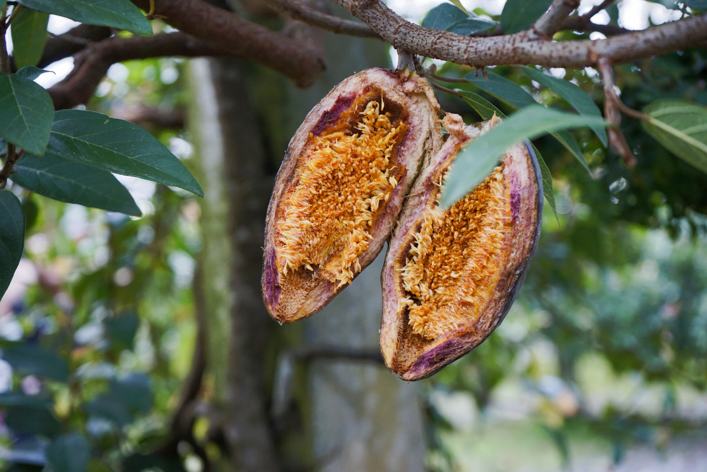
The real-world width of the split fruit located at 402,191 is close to 6.8 cm.
